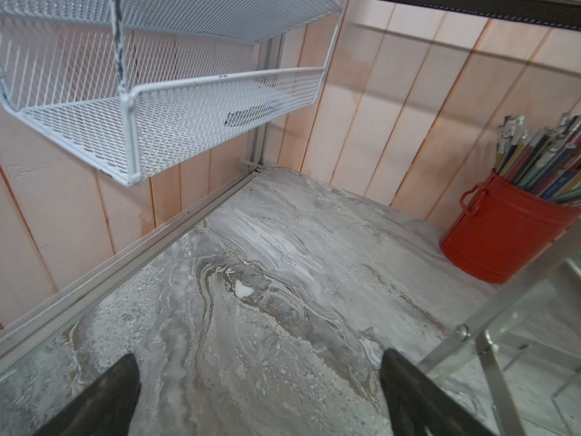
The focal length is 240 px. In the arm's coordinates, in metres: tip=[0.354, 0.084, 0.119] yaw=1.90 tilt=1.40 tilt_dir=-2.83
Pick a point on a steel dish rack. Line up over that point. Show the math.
Steel dish rack: at (78, 77)
Going straight down, the gripper lands: below the image
Gap right in the image ≈ -0.148 m
Gap up in the image ≈ 0.171 m
Image right, in the arm's axes = (cos(yaw), sin(yaw)) = (cos(1.90), sin(1.90)) = (-0.323, 0.946)
Image up, in the arm's axes = (-sin(yaw), cos(yaw)) = (-0.946, -0.323)
Move = gap right × image right + gap up × image up = -0.148 × (-0.323, 0.946) + 0.171 × (-0.946, -0.323) = (-0.114, -0.195) m
Goal = tip + move = (0.354, 0.084) + (-0.114, -0.195) = (0.240, -0.111) m
Length of the move = √((-0.114)² + (-0.195)²) = 0.226 m
Lined up to begin with (within 0.02 m)? 0.226 ≥ 0.02, so no
